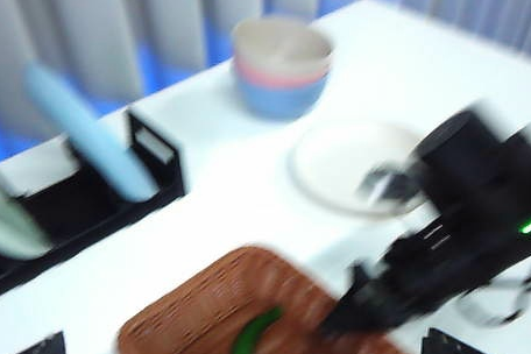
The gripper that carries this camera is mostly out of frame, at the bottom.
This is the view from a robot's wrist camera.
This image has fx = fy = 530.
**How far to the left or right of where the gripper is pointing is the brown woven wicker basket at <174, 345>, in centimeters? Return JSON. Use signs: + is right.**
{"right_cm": -7.3}

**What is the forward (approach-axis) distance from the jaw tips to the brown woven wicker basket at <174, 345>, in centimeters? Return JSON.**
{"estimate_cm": 34.8}

